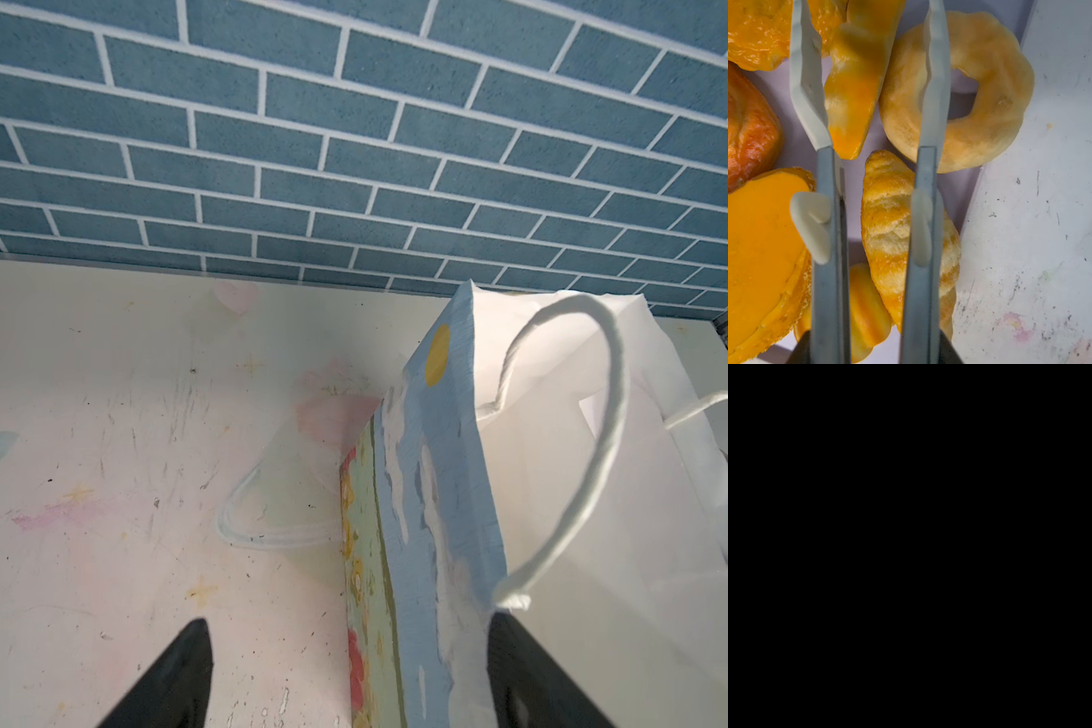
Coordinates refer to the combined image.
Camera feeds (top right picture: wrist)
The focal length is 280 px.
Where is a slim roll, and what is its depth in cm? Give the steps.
Pixel: (865, 52)
Opposite edges: (831, 39), (890, 55)
Apparent size = sqrt((890 - 831)**2 + (55 - 39)**2) = 61 px
Real size ~ 3.8 cm
Distance from the camera = focal length * real size / apparent size = 280 * 3.8 / 61 = 17.4 cm
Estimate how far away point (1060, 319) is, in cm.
23.2
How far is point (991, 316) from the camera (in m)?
0.237
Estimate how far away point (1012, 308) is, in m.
0.235
